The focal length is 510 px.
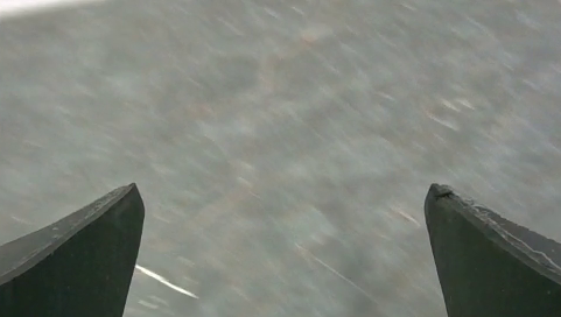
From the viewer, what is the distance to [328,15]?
0.455 meters

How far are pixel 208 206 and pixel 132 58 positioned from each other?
0.176 meters

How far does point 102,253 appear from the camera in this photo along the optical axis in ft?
0.394

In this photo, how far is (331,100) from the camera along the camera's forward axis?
39.5 centimetres

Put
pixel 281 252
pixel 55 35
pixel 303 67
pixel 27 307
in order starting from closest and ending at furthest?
pixel 27 307
pixel 281 252
pixel 303 67
pixel 55 35

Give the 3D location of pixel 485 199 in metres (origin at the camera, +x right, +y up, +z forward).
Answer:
(0.136, -0.027, 0.332)

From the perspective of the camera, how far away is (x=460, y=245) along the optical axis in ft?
0.402

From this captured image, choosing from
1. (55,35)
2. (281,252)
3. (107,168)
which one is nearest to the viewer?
(281,252)

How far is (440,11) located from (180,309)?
1.088 ft

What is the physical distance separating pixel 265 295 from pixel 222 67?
20.5 cm

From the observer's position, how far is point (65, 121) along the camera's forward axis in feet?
1.346

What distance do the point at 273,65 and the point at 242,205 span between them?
0.136 m

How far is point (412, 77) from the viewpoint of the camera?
401 mm

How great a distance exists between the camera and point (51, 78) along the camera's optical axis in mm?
443

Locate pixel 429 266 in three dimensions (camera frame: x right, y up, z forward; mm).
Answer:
(92, -66, 310)

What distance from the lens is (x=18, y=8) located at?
20.05 inches

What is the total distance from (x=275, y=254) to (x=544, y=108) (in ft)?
0.745

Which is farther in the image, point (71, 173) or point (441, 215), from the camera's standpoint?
point (71, 173)

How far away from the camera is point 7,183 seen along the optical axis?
38.1 centimetres

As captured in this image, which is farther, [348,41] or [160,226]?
[348,41]

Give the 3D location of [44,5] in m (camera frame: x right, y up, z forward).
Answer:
(-0.239, 0.156, 0.508)

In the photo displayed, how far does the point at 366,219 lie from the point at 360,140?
0.216 feet
